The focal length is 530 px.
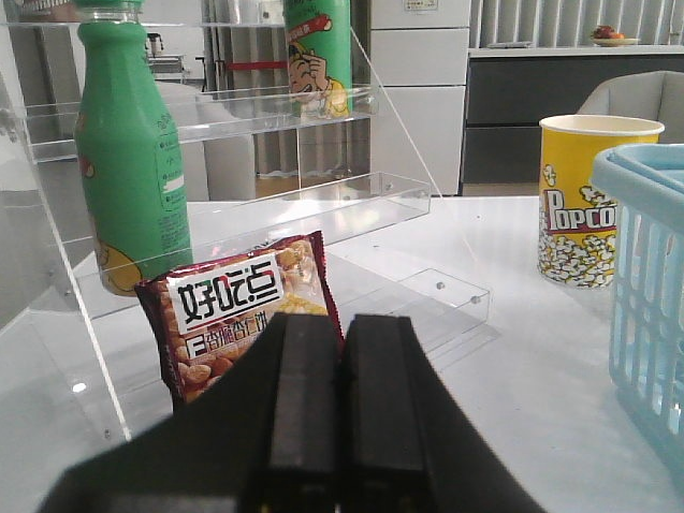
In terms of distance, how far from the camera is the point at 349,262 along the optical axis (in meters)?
0.679

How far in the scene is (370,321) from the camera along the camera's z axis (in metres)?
0.107

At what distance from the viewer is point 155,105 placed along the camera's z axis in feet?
1.143

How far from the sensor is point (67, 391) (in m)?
0.444

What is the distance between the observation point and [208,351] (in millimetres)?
352

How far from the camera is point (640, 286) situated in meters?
0.359

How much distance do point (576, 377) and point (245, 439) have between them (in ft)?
1.426

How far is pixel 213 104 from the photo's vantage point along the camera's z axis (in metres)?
0.434

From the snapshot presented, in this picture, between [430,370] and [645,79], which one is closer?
[430,370]

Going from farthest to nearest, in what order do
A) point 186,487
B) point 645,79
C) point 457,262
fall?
point 645,79 → point 457,262 → point 186,487

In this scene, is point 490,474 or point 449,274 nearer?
point 490,474

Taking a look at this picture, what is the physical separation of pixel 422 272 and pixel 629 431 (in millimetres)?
300

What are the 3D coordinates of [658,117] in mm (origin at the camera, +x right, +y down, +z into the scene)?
(948, -417, 1571)

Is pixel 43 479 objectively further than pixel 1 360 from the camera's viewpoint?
No

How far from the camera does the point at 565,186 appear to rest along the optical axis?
55.7 centimetres

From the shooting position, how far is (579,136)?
52.6 cm

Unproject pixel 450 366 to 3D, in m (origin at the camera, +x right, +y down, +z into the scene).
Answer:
(0.095, 0.096, 0.465)

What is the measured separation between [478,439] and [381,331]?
3.1 centimetres

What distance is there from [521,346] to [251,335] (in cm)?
26.0

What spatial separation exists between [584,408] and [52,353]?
461mm

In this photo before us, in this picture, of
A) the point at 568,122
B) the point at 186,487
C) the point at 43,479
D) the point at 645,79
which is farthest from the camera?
the point at 645,79

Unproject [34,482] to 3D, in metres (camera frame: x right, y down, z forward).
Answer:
(-0.202, 0.148, 0.355)
